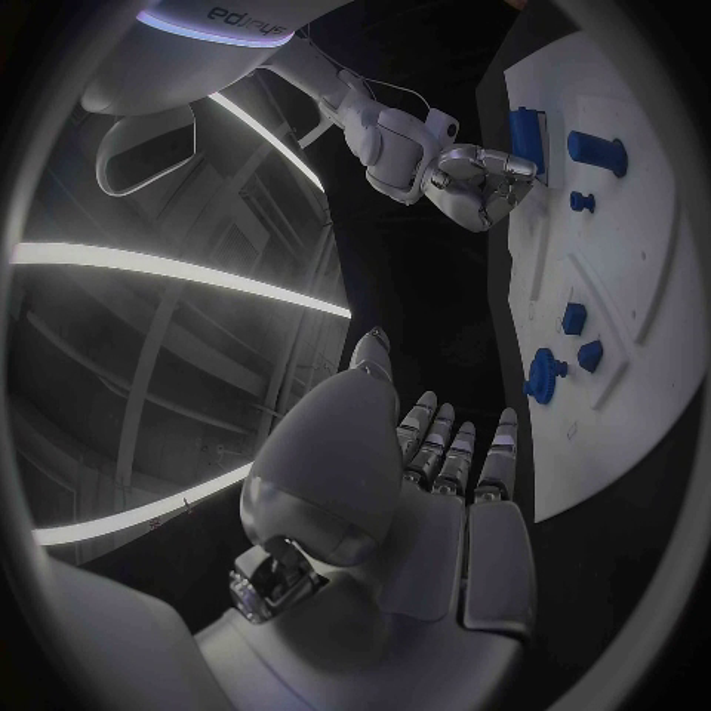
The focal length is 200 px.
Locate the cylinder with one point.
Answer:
(529,137)

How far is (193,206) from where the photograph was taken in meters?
1.71
